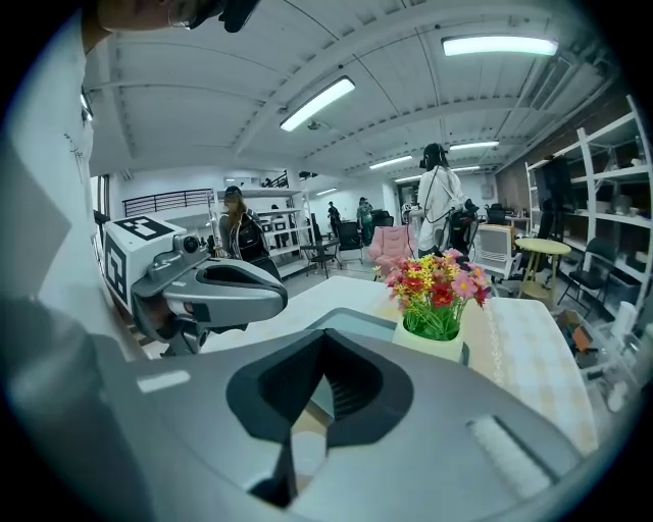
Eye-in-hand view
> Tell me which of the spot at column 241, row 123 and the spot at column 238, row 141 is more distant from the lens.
The spot at column 238, row 141.
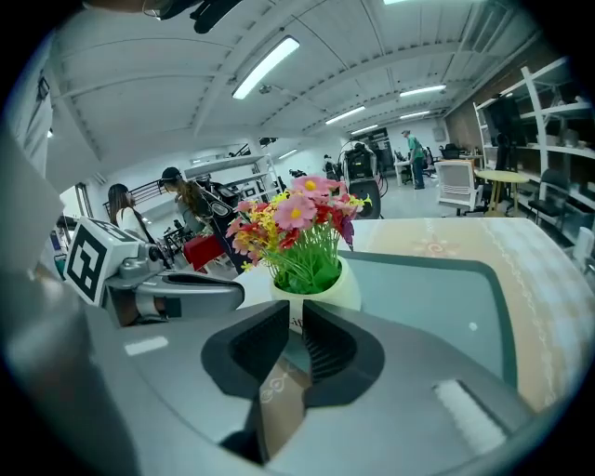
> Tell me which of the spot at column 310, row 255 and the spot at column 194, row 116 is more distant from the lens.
The spot at column 194, row 116.
